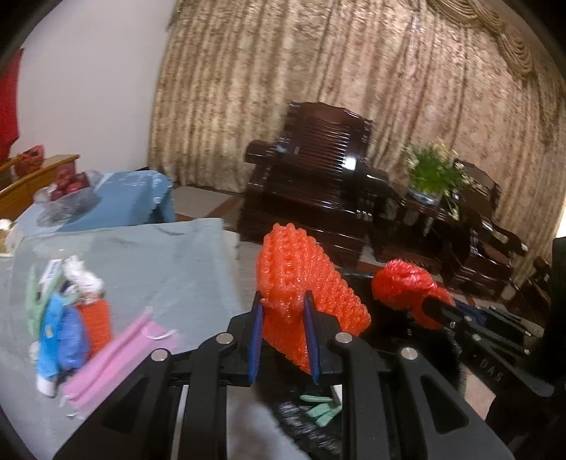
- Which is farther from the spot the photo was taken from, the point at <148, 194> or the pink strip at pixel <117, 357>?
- The point at <148, 194>
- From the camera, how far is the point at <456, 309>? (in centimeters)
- 12.8 centimeters
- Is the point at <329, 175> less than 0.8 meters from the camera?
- No
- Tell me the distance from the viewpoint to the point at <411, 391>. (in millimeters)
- 46 millimeters
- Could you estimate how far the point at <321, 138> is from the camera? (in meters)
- 1.575 meters
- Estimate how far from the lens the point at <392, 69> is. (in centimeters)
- 128.8 centimeters
